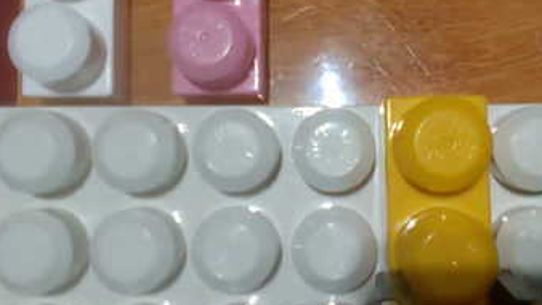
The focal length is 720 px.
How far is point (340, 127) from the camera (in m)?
0.23
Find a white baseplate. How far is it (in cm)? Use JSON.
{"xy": [287, 199], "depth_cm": 23.9}
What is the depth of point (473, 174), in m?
0.19
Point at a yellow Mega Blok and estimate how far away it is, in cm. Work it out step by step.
Position in the image: (443, 256)
Edges: (389, 211), (490, 209)
Apparent size = √((490 − 389)² + (211 − 209)²) = 101 px
Actual size ≈ 2.7 cm
Depth = focal length × actual size / apparent size = 720 × 2.7 / 101 = 19.2 cm
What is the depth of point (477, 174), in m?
0.19
